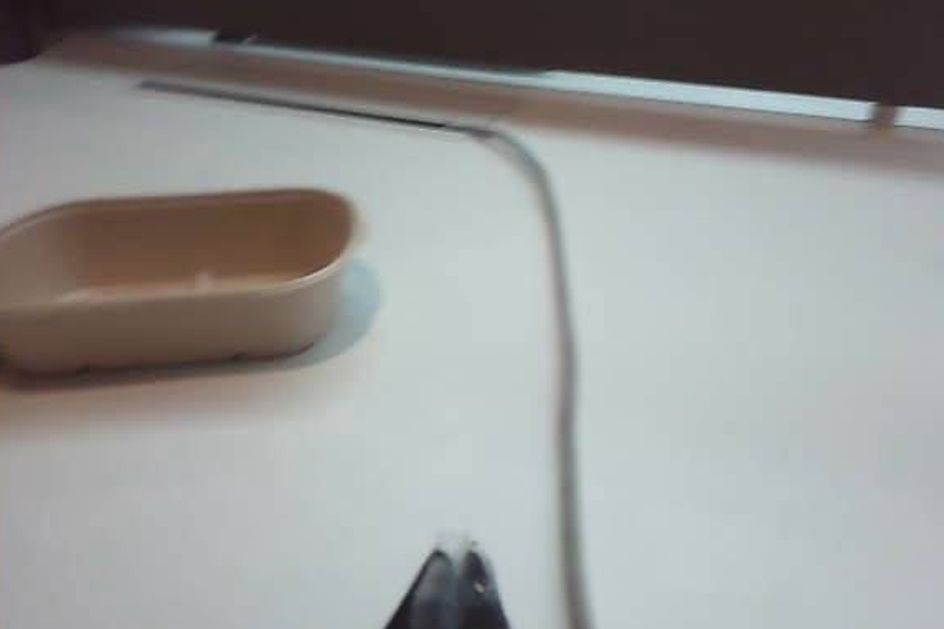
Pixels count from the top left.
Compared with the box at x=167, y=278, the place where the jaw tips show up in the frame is lower.
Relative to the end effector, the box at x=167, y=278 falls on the left.
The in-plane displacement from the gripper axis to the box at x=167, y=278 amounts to 19.8 cm to the left and 14.4 cm down.
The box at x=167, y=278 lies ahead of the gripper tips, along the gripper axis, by 29.7 cm.
